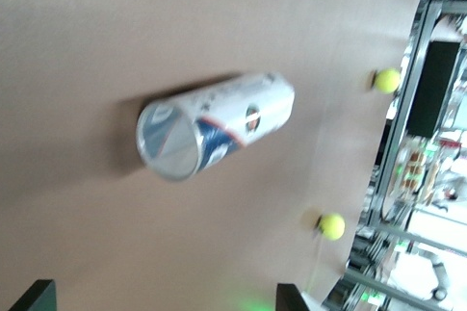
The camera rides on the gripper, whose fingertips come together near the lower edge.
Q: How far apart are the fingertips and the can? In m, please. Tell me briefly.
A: It measures 0.191 m.
